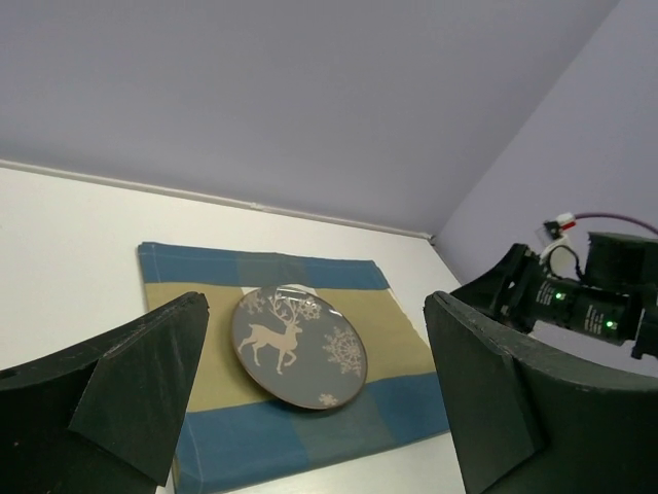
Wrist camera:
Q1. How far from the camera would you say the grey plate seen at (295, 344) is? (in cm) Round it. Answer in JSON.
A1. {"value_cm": 58}

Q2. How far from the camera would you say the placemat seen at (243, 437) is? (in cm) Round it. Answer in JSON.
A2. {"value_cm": 45}

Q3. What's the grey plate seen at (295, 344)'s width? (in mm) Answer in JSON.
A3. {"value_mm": 210}

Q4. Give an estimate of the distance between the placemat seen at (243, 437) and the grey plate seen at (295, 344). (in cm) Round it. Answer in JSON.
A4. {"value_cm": 16}

